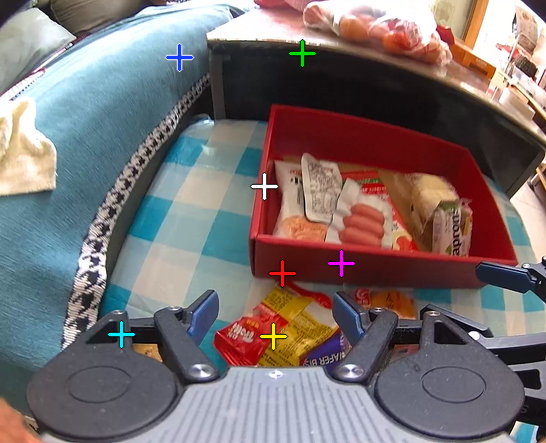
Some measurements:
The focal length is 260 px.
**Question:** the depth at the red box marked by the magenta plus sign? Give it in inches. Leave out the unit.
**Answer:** 7.5

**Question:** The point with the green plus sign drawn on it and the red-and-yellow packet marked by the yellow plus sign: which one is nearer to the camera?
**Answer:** red-and-yellow packet marked by the yellow plus sign

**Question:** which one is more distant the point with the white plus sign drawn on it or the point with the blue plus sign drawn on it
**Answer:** point with the blue plus sign drawn on it

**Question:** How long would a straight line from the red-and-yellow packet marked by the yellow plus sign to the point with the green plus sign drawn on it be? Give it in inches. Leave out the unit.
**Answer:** 11.7

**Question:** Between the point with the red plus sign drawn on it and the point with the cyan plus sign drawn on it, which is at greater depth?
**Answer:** point with the red plus sign drawn on it

